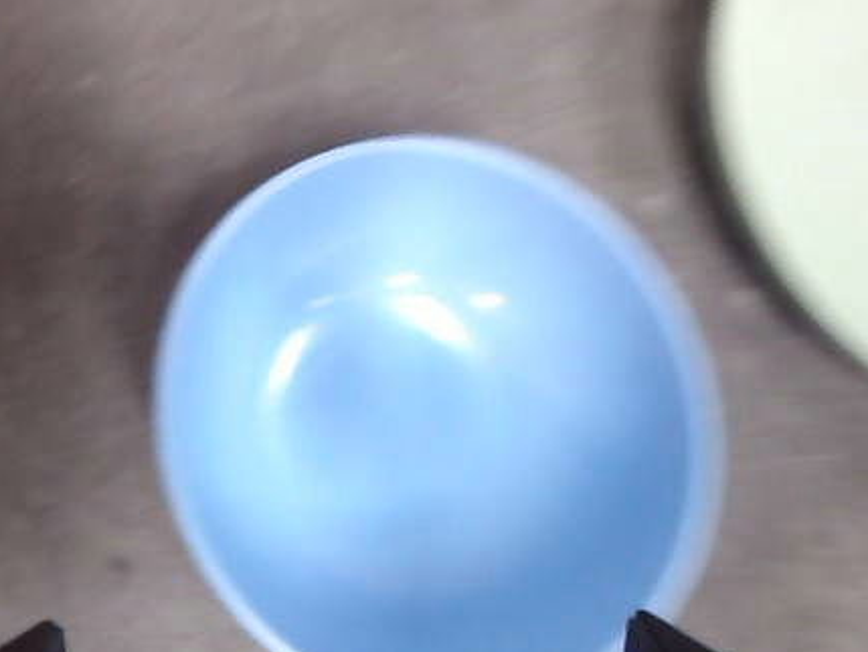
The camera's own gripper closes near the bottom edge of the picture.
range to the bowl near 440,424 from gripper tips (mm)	148
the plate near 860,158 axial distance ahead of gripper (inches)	9.2
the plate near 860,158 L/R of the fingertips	right
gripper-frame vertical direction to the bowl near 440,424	down
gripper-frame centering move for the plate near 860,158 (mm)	179 to the right, then 44 up
